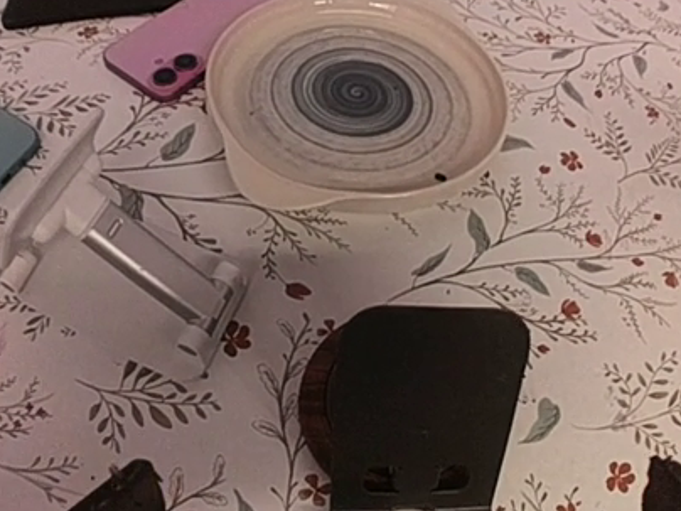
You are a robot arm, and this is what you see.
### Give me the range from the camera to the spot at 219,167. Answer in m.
0.316 m

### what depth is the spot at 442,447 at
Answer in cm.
21.0 cm

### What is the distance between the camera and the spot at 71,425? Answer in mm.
235 mm

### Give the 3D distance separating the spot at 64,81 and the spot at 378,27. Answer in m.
0.218 m

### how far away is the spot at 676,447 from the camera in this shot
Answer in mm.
252 mm

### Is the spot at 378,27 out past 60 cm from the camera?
Nope

